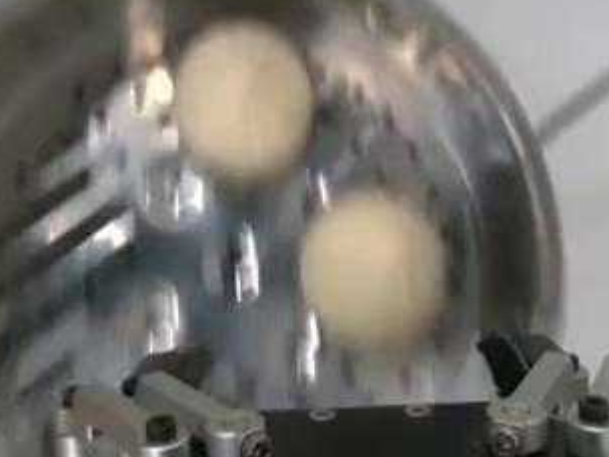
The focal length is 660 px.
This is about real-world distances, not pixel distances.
> What's the spatial distance between point (411, 209) and point (15, 123)? Tell me briefly.
Straight line: 20.9cm.
> distance from camera to point (411, 209)? Answer in a sentence.
The depth is 33.7cm.
> Please tell me the depth of point (259, 225) as seen from the camera. Tell me briefly.
Looks like 34.9cm.
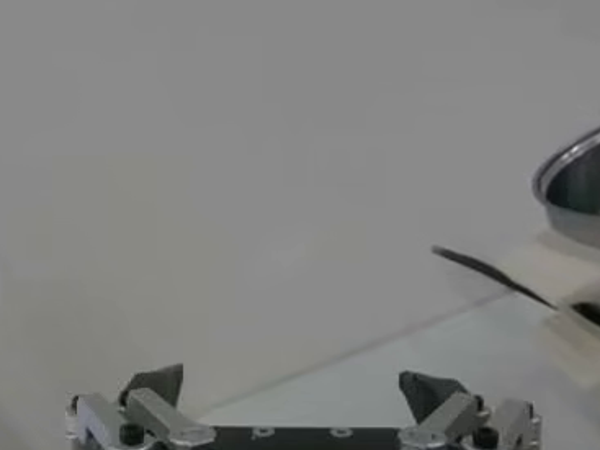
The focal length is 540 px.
> What's the spatial distance between point (437, 261) and point (175, 56)? Tell me briefly.
Straight line: 40.3cm.
> distance from camera to point (175, 56)? Answer in a sentence.
The depth is 60.8cm.
> Please tell me the depth of point (592, 72) as seen from the camera. Tell me briefly.
Looks like 65.8cm.
